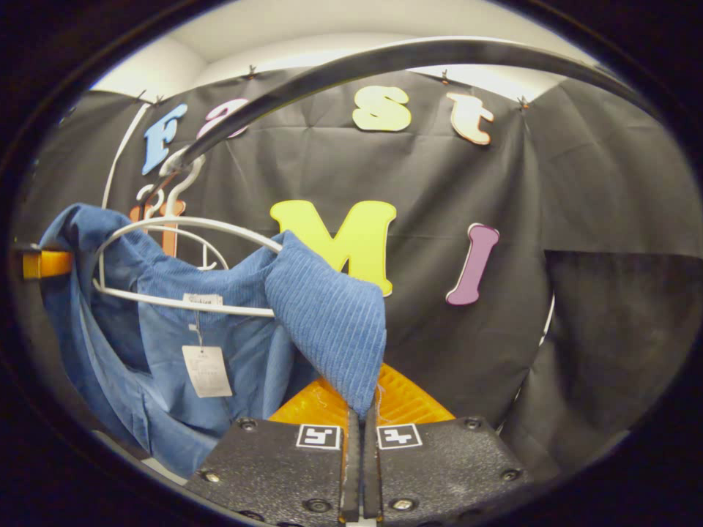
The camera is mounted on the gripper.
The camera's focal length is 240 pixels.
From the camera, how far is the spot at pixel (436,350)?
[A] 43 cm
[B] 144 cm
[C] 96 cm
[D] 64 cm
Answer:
D
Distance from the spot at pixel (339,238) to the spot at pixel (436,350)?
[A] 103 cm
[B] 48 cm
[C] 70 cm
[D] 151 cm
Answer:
B
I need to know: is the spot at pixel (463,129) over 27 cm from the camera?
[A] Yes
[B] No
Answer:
A
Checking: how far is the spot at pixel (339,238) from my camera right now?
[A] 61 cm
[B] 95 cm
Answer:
A
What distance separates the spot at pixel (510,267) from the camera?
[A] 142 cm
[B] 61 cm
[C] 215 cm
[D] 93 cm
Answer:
B
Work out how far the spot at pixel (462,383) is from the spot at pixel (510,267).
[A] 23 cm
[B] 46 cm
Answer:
B
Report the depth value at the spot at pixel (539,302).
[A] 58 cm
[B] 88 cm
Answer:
A
